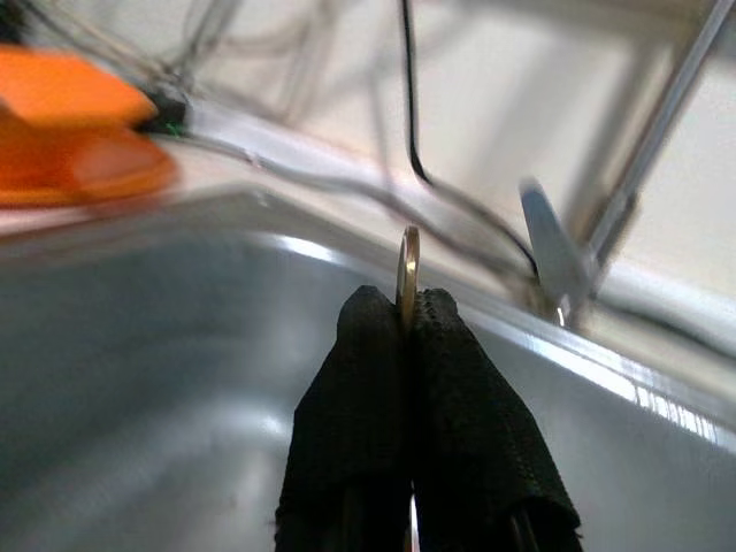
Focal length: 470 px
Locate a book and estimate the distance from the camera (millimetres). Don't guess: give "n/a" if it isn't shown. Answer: n/a
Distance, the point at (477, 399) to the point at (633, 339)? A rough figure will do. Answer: 291 mm.
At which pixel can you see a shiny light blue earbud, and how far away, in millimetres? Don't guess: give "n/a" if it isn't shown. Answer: n/a
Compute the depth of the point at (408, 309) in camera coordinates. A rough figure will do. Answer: 86 mm.
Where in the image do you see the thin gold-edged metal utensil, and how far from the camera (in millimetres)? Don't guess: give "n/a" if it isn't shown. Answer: (408, 259), 93 mm
